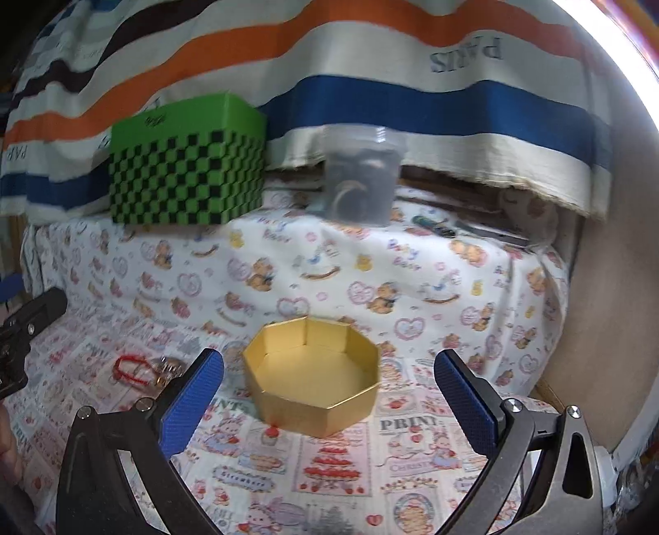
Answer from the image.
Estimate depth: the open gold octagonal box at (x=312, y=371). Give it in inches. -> 9.7
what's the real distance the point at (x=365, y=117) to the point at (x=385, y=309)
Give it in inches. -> 9.1
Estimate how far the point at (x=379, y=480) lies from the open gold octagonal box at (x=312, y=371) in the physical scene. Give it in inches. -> 5.2
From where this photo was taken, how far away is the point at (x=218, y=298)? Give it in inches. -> 10.9
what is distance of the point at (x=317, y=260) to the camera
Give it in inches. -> 9.9
